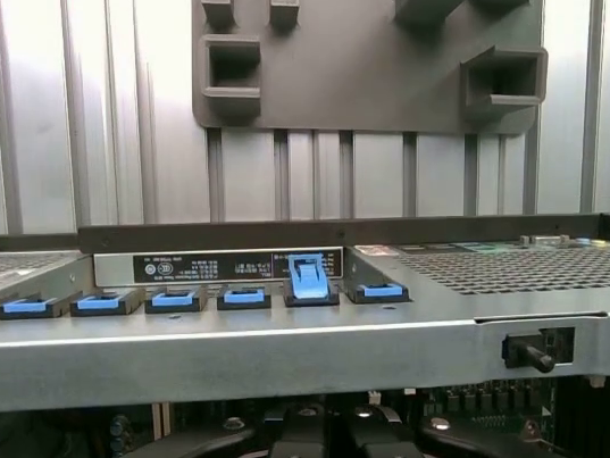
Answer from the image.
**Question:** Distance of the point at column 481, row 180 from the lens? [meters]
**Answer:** The point at column 481, row 180 sits about 0.285 m away.

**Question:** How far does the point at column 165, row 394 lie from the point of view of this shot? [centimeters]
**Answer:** Close to 10.5 cm.

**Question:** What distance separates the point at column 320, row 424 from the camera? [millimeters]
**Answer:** That's 102 mm.

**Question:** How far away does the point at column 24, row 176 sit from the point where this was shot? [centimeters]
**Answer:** About 25.8 cm.

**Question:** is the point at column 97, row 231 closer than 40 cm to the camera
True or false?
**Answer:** true

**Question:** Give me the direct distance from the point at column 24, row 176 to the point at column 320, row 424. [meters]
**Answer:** Somewhere around 0.241 m.

